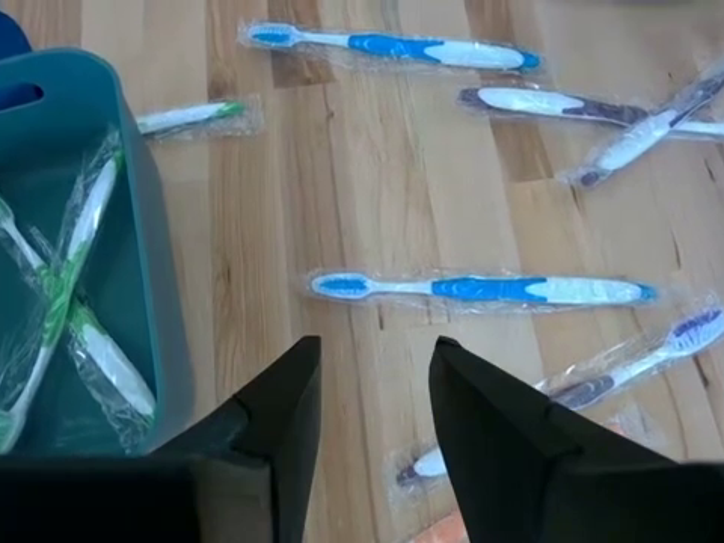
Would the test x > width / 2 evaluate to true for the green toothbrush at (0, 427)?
no
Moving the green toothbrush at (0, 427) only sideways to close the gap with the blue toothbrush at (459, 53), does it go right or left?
right
